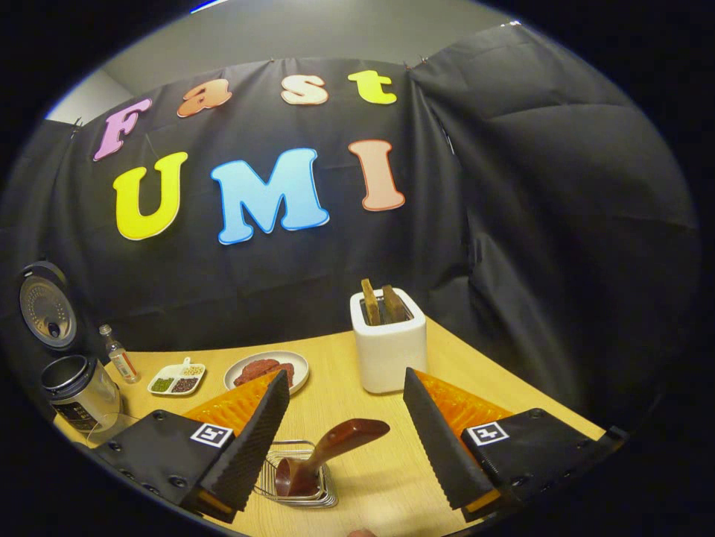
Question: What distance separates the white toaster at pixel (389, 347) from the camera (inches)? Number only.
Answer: 13.7

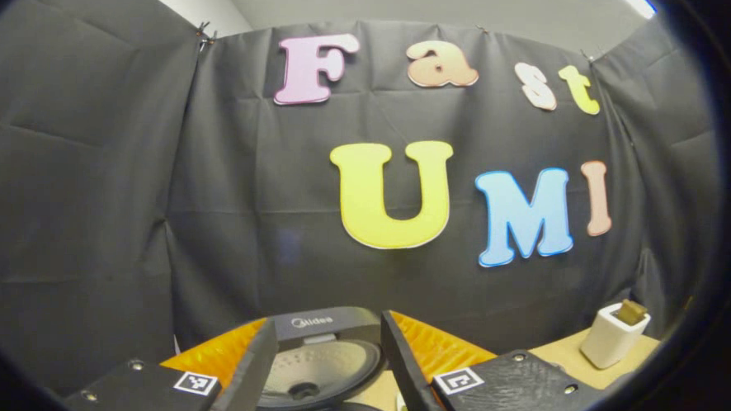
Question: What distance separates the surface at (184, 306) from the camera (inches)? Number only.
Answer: 25.9

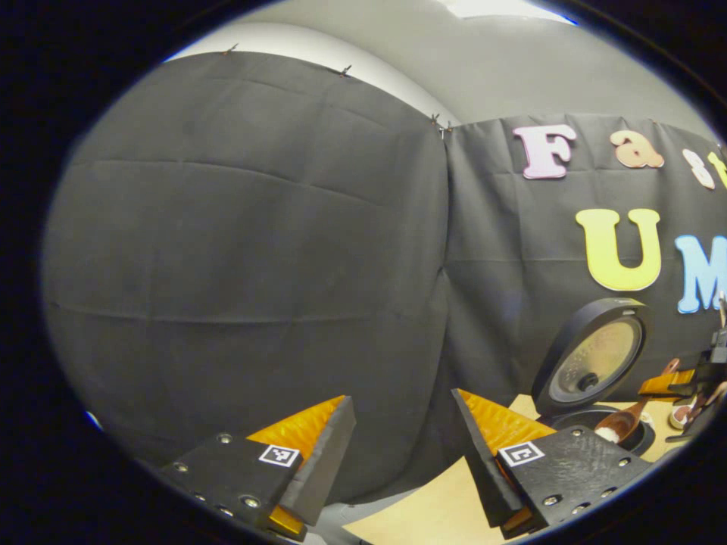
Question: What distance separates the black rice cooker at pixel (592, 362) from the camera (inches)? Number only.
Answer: 9.7

